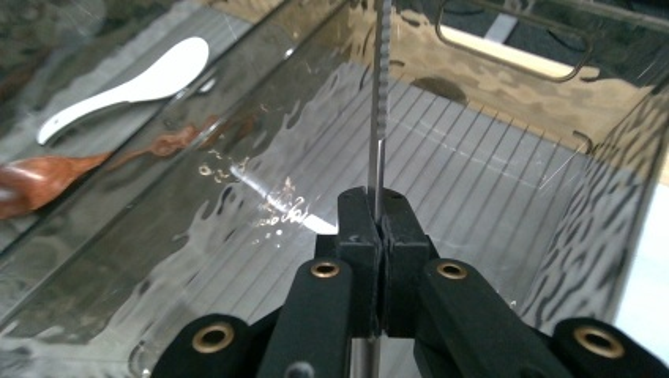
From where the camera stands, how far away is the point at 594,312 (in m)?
0.105

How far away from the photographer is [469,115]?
228 millimetres

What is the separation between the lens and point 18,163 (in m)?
0.213

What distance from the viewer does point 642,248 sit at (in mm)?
179

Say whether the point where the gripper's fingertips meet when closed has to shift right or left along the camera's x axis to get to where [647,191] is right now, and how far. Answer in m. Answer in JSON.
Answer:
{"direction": "right", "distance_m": 0.098}

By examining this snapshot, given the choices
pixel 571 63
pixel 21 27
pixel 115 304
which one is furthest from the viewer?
pixel 21 27

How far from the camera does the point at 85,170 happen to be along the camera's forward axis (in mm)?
214

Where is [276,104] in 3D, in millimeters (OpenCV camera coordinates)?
(-29, -43, 176)

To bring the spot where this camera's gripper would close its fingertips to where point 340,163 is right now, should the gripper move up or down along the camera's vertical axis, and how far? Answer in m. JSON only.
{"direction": "up", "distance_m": 0.023}

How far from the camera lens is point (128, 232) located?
5.38 inches

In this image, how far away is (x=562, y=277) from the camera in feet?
0.472

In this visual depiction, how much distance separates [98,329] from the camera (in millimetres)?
147

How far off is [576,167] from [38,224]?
0.268 metres

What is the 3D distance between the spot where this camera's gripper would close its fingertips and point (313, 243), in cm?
8.6

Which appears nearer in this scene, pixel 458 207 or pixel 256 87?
pixel 256 87

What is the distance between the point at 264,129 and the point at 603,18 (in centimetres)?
17.2

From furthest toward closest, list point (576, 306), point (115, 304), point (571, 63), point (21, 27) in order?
point (21, 27) → point (571, 63) → point (115, 304) → point (576, 306)

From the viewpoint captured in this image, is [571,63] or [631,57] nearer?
[631,57]

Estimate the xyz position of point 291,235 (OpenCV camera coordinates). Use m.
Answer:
(-0.025, 0.026, 0.196)

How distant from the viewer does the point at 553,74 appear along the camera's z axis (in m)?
0.197

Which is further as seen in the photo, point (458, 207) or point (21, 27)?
point (21, 27)

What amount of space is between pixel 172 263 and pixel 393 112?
0.163 meters

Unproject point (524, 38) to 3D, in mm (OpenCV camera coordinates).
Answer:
(108, -85, 192)

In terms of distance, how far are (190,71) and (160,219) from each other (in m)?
0.138

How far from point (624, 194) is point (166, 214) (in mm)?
185

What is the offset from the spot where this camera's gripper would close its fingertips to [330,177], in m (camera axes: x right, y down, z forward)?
(-0.011, -0.014, 0.099)

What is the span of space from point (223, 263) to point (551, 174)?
0.198 metres
